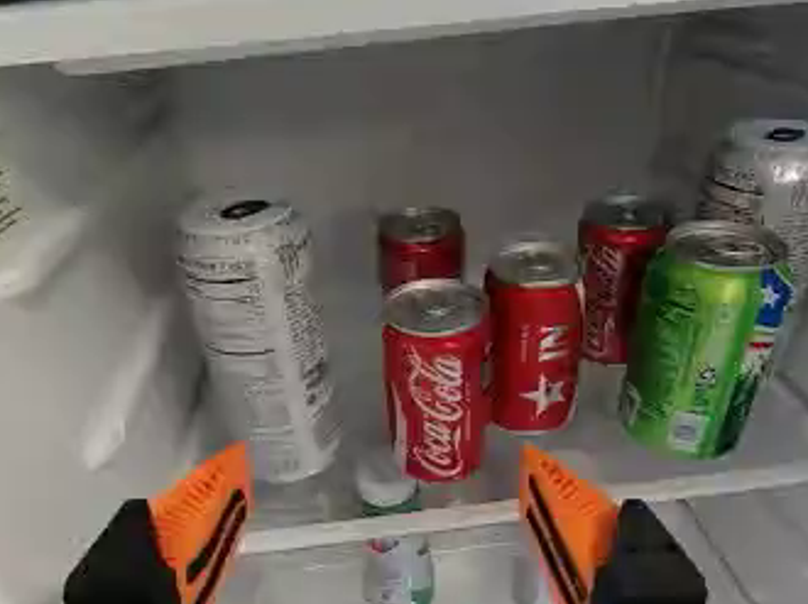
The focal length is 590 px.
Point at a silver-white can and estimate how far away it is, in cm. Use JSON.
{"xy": [246, 250], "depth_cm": 25.8}
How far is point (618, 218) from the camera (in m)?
0.37
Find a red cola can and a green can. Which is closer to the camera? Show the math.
Red cola can: at (419, 238), depth ≈ 36.9 cm
Green can: at (718, 282), depth ≈ 26.7 cm
Compare the depths: 26.7 < 36.9
Closer: green can
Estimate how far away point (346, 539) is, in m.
0.32
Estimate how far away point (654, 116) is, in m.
0.48
